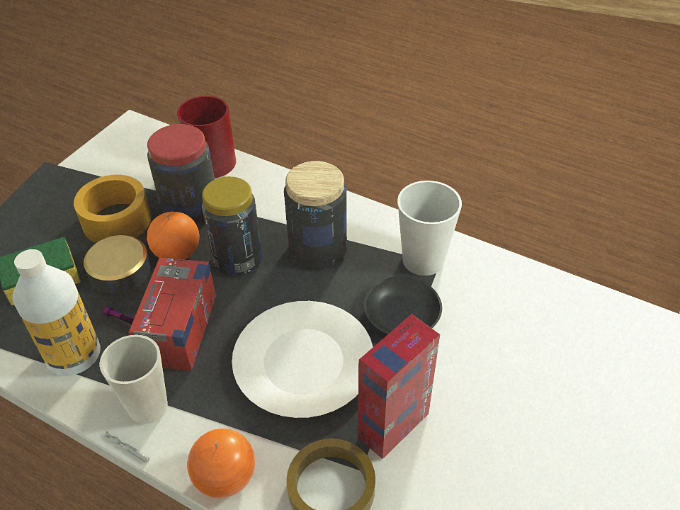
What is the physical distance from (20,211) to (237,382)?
0.484m

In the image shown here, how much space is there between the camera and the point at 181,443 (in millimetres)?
842

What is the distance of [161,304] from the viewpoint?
892 millimetres

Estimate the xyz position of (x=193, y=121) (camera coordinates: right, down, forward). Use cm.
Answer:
(-23.2, -21.2, 116.0)

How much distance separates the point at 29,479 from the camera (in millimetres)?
1694

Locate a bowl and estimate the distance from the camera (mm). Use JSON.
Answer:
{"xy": [401, 302], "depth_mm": 975}

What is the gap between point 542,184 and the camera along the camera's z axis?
237.9 cm

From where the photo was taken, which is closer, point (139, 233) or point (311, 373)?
point (311, 373)

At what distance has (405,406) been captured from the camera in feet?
2.579

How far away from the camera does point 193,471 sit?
2.499ft

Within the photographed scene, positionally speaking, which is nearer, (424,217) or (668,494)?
(668,494)

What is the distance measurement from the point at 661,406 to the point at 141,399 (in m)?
0.605

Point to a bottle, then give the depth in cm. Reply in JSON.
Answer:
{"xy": [54, 315], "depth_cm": 82.7}

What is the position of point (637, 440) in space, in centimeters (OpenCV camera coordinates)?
(34.0, 21.3, 83.7)

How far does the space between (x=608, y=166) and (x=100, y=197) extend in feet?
6.061

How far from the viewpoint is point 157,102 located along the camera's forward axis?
107.10 inches

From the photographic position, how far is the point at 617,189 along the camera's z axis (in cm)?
235.8

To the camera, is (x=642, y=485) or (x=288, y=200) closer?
(x=642, y=485)

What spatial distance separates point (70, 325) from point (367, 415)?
0.361 m
